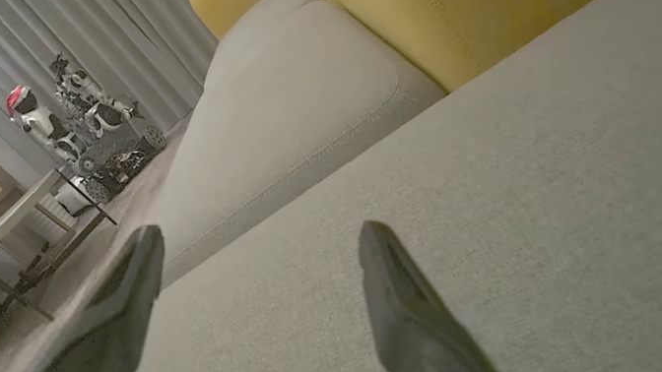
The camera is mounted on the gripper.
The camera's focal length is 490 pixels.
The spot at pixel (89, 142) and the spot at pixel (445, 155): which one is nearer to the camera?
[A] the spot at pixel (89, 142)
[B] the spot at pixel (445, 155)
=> [B]
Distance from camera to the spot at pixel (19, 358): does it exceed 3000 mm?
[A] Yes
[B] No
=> [B]
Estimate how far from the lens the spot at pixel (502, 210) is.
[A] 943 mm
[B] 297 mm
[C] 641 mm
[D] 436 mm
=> [B]
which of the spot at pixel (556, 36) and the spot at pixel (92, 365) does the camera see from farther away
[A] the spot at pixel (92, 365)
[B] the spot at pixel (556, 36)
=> [B]
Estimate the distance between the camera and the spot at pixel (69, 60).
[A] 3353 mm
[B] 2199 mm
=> [A]
